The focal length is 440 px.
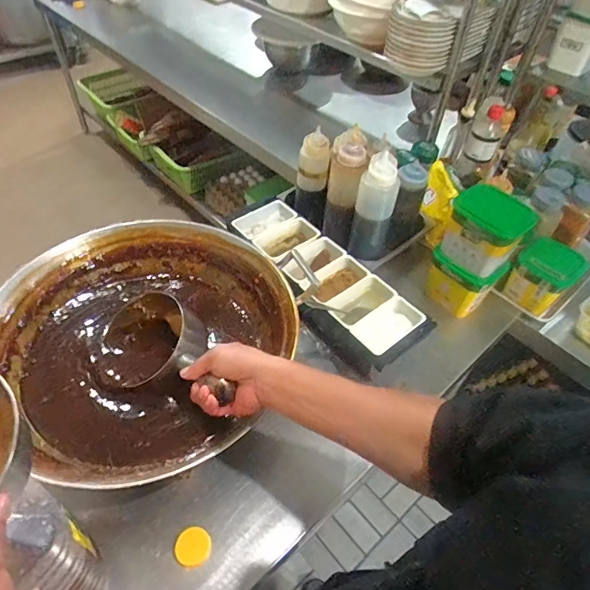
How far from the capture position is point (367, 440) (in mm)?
469

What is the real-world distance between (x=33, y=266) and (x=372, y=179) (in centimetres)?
63.8

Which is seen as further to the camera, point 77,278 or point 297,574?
point 297,574

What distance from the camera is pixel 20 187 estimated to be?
226.5 centimetres

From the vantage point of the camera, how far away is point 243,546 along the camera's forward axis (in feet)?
2.134

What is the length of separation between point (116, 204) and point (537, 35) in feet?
6.542

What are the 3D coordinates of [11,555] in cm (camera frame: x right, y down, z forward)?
(-26.1, 24.0, 40.7)

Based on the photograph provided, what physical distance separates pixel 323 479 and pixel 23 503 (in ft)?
1.401

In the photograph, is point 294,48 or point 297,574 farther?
point 294,48

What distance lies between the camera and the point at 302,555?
1283 mm

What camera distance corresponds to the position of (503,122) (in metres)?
1.086

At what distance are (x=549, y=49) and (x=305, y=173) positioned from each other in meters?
0.777

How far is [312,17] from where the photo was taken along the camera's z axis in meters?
1.292

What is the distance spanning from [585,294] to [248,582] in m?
0.847

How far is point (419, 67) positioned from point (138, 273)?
0.811 metres

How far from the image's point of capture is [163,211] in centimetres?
223.8

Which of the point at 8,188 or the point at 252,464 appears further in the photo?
the point at 8,188

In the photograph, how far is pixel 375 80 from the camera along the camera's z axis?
199.3 centimetres

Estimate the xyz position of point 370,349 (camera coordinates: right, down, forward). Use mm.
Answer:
(138, 100, 810)

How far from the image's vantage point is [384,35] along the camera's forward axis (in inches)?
43.64

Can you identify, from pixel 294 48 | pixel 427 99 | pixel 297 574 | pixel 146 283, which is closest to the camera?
pixel 146 283

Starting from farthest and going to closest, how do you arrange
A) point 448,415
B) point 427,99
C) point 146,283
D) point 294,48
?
point 294,48 > point 427,99 > point 146,283 > point 448,415

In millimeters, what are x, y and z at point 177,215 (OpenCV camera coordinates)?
(-606, -412, 2282)
